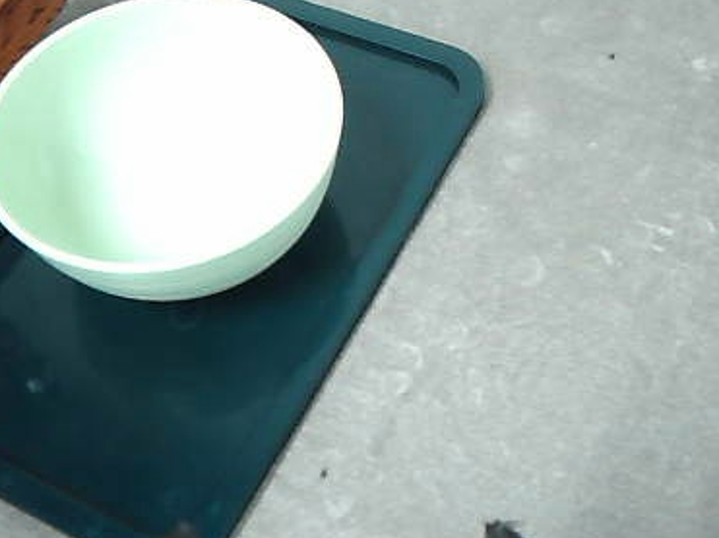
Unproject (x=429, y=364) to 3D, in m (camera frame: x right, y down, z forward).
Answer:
(0.027, 0.037, 0.334)

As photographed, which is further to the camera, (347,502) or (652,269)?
(652,269)

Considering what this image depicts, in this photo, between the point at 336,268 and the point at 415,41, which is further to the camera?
the point at 415,41

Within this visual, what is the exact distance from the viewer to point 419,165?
0.379 metres

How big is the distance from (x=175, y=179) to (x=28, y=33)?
12.2cm

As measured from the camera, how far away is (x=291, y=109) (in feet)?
1.159

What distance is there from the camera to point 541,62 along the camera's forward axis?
1.371 feet

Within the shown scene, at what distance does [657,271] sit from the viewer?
35.2 centimetres

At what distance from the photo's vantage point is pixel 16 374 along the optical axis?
0.336 meters

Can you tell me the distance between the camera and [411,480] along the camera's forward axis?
1.012 ft

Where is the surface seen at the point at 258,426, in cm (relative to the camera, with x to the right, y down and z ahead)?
(-3.7, 5.8, 31.6)

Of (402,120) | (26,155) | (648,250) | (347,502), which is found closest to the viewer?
(347,502)

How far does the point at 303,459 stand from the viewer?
31.4 centimetres

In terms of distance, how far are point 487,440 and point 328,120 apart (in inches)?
5.13

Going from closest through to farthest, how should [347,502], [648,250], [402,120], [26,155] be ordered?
[347,502], [26,155], [648,250], [402,120]

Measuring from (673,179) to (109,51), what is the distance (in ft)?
0.777

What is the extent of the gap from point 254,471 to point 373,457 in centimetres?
4.3

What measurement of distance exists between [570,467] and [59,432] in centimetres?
18.8

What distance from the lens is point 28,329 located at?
0.347 meters

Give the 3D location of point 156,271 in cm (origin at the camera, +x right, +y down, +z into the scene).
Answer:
(-6.7, 0.1, 29.0)

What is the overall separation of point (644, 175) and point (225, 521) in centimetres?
22.5

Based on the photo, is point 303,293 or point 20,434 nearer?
point 20,434

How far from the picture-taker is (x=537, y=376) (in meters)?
0.329
